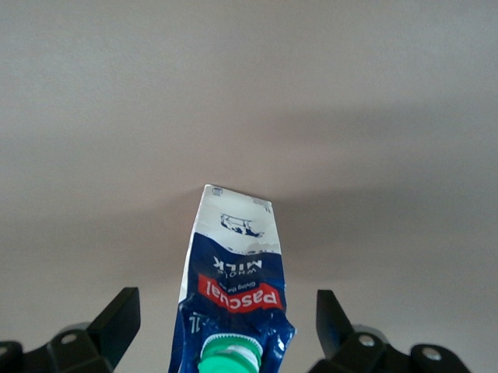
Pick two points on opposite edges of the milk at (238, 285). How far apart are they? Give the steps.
True span: about 6.3 cm
Edges: (182, 277), (284, 292)
Apparent span = sqrt((284 - 182)^2 + (292 - 277)^2) = 103 px
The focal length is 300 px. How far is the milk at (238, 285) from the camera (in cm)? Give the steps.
Distance from the camera = focal length * true span / apparent span = 300 * 6.3 / 103 = 18.3 cm
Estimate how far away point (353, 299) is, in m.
0.377
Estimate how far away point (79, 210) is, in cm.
33.0
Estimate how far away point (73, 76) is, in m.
0.286
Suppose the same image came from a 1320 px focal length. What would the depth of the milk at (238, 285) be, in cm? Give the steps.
Distance from the camera = focal length * true span / apparent span = 1320 * 6.3 / 103 = 80.7 cm
